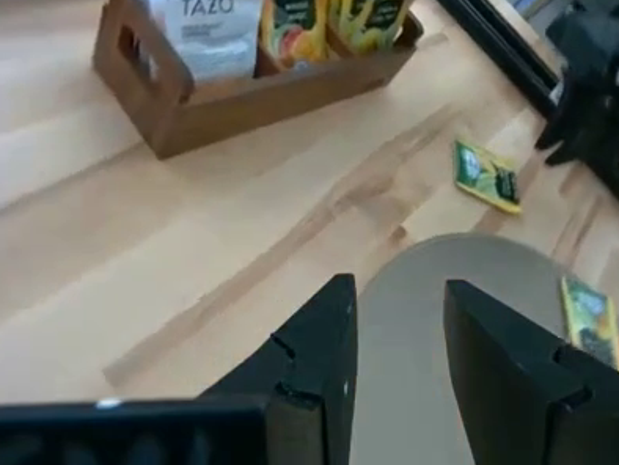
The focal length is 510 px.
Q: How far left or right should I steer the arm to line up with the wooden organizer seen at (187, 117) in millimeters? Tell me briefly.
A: Roughly 110 mm to the left.
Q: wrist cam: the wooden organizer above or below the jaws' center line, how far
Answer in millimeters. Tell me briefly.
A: Shift 6 mm up to line up.
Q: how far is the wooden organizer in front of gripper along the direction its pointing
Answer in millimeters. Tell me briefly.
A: Approx. 195 mm.
